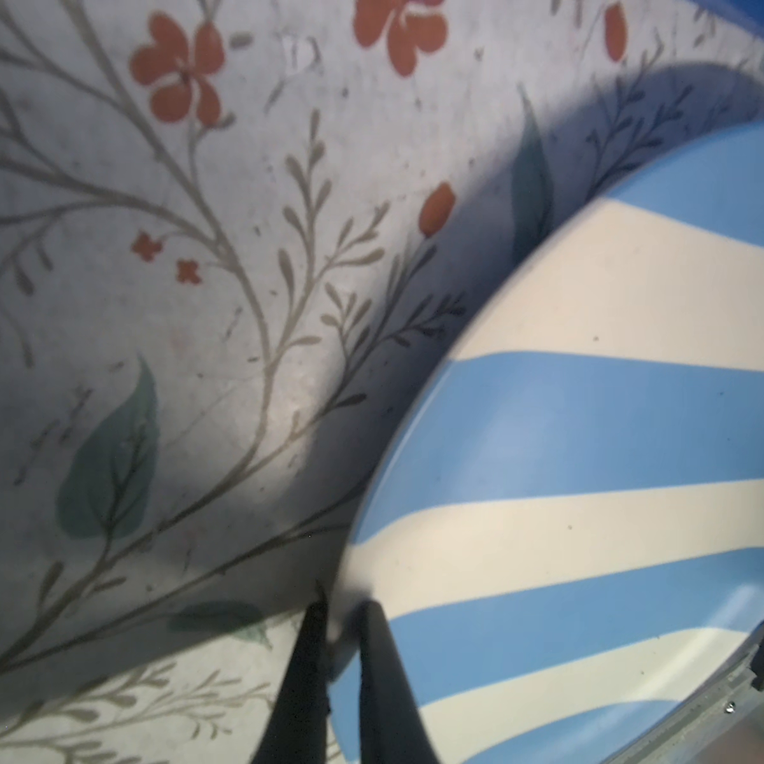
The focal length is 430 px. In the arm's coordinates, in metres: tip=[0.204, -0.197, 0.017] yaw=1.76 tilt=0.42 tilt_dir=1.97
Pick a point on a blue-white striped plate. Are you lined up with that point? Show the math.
Blue-white striped plate: pixel (660, 393)
Where the gripper would land: (318, 592)
Gap right in the picture ~ 0.088 m
Gap up in the picture ~ 0.039 m
Picture right, in the arm's axes = (cos(yaw), sin(yaw)) = (cos(1.76), sin(1.76)) = (-0.188, 0.982)
Picture up, in the arm's axes = (-sin(yaw), cos(yaw)) = (-0.982, -0.188)
Move = gap right * picture right + gap up * picture up = 0.088 * (-0.188, 0.982) + 0.039 * (-0.982, -0.188) = (-0.055, 0.079) m
New position = tip + move = (0.204, -0.197) + (-0.055, 0.079) = (0.149, -0.118) m
Distance to move = sqrt((-0.055)**2 + 0.079**2) = 0.096 m
Lined up (within 0.02 m)? 0.096 >= 0.02, so no
